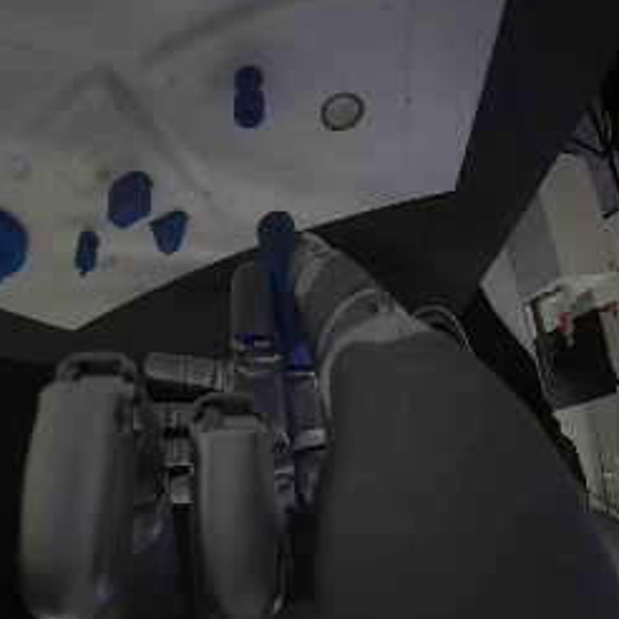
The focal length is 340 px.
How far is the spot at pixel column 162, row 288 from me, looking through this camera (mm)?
Around 304 mm.
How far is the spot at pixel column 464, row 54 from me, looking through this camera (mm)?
Around 144 mm.
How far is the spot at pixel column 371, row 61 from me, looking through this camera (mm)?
Around 144 mm.
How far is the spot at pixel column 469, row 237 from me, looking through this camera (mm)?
Around 334 mm.
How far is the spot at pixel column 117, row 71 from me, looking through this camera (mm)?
Around 126 mm.
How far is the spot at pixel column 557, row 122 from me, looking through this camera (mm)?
Around 188 mm.
